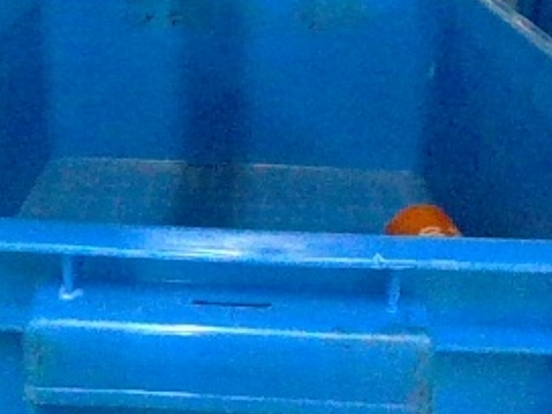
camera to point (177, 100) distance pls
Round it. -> 61 cm or so.
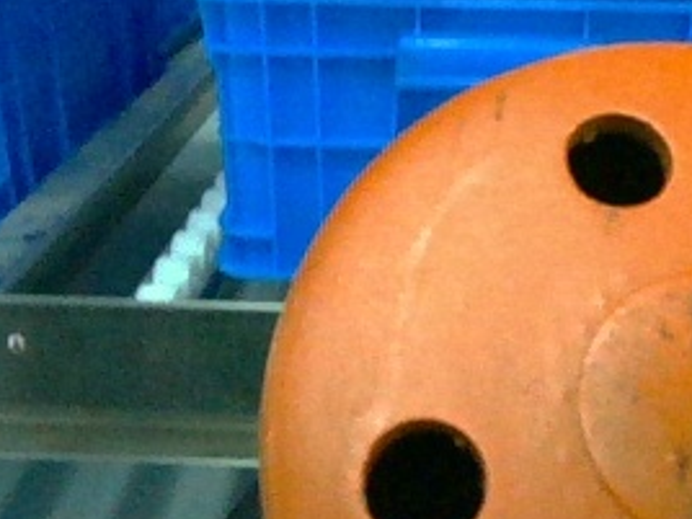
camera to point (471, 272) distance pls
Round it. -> 8 cm or so.
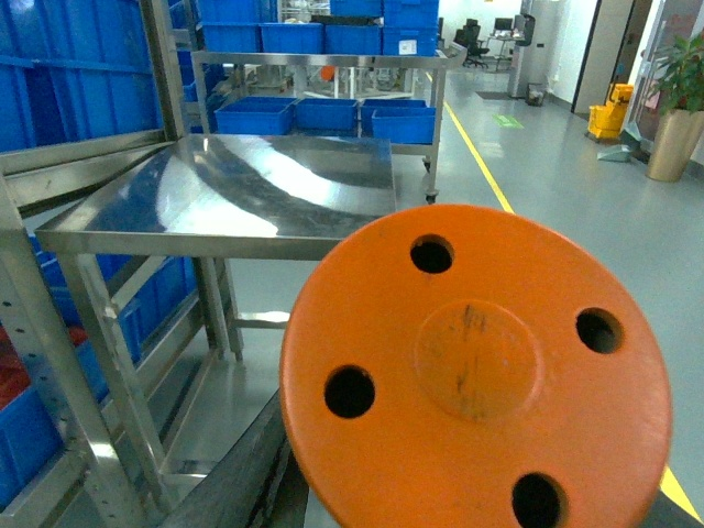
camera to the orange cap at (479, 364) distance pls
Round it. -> 7 cm or so.
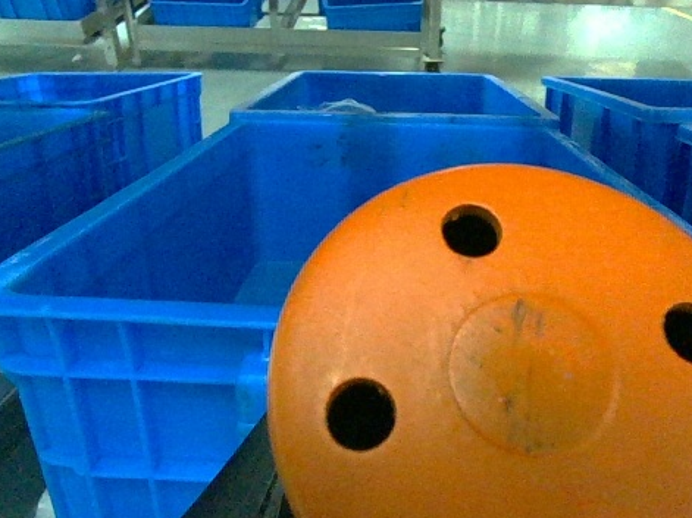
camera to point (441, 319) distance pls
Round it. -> 7 cm or so.
